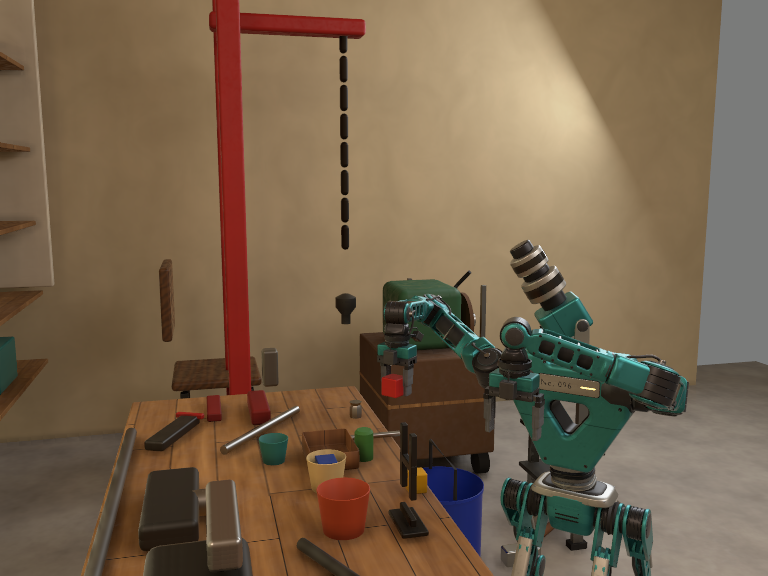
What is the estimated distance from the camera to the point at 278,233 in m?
4.61

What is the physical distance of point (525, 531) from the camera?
1929 millimetres

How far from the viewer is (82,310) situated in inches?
172.59

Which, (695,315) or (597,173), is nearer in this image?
(597,173)

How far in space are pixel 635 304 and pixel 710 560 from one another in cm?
257.5

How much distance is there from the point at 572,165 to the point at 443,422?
2266 millimetres

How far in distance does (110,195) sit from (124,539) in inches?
126.39

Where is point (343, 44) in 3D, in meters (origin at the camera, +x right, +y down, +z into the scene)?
(-0.200, -1.201, 3.519)

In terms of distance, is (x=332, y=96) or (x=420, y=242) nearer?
(x=332, y=96)

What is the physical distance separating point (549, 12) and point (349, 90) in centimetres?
149.2

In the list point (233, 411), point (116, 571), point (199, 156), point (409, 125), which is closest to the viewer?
point (116, 571)

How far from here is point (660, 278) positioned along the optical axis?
5.36 m

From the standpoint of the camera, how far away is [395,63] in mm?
4630

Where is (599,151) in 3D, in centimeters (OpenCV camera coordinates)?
(153.5, -97.2, 508.1)

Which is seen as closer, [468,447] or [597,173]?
[468,447]

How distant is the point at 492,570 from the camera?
2962 mm

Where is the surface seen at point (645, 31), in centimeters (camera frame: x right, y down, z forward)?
(184.3, -180.8, 502.9)

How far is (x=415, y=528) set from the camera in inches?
60.24

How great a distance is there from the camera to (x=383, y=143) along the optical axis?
4.69 meters

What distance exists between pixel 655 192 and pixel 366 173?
2181 mm

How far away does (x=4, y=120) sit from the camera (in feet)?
12.64

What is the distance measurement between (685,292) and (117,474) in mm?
4728

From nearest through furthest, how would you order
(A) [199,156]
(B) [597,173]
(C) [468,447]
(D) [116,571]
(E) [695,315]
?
(D) [116,571] → (C) [468,447] → (A) [199,156] → (B) [597,173] → (E) [695,315]
